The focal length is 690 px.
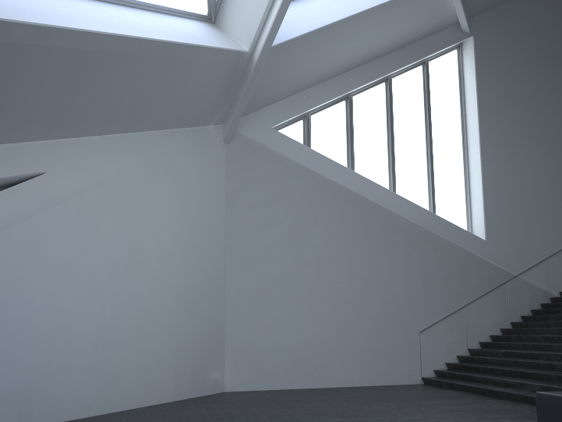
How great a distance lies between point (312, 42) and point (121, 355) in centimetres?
822

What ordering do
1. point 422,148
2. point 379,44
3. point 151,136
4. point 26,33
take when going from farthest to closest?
1. point 422,148
2. point 379,44
3. point 151,136
4. point 26,33

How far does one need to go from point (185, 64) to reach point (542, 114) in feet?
41.2

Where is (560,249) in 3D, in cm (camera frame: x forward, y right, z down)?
(2015, 800, 109)

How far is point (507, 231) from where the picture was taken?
63.5 ft

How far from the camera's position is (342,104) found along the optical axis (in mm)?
18296

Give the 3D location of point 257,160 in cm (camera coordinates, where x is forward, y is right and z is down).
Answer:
(1621, -55, -119)

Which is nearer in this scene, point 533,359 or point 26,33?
point 26,33

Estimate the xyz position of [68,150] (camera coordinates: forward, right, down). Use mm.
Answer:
(10796, -3351, -949)

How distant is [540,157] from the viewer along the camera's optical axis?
20.4 metres

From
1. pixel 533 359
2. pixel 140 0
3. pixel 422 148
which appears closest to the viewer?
pixel 140 0

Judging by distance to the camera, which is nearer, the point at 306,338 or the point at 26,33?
the point at 26,33

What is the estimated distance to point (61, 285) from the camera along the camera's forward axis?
33.3ft

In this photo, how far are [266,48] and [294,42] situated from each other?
1373mm

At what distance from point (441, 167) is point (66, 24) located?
12.8 metres

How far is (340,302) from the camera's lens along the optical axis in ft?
54.5

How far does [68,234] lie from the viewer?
10.4 meters

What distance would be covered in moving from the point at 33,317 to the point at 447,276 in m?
11.6

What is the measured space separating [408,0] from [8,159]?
11.0 metres

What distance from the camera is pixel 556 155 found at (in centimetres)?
2068

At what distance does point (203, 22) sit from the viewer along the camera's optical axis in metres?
13.9

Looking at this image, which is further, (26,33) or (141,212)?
(141,212)

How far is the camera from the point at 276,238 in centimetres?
1611
